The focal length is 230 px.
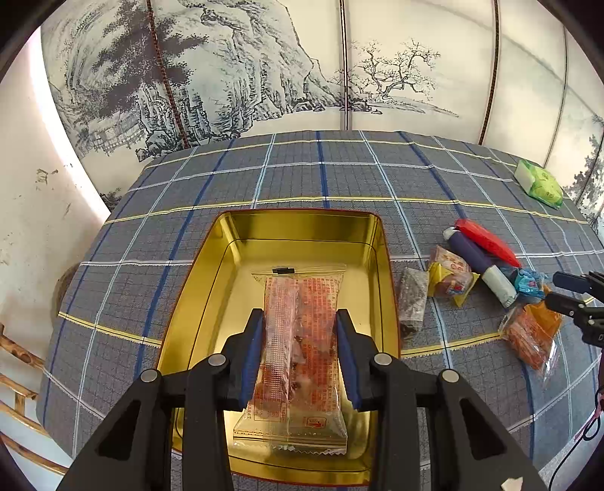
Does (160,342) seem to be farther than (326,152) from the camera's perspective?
No

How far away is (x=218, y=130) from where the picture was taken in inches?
23.16

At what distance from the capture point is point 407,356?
17.9 cm

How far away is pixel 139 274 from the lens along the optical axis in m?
0.262

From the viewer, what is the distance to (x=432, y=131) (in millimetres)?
567

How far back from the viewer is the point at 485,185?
1.108 feet

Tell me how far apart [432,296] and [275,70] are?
624 mm

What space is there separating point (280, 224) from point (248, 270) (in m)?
0.062

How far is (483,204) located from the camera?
0.300 m

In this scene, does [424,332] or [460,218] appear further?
[460,218]

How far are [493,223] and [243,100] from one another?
652 mm

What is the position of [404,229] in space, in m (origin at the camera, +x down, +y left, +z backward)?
(-0.034, -0.133, -0.275)

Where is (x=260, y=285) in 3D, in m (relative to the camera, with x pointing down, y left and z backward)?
(0.030, 0.042, -0.241)

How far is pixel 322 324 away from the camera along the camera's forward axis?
0.111 meters

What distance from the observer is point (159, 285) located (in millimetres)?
249

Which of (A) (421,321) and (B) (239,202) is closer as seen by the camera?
(A) (421,321)

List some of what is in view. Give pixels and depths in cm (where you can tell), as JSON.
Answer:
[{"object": "gold tin", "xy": [381, 242], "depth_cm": 20.8}, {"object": "clear red-printed snack packet", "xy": [302, 355]}]

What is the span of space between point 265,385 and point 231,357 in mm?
28
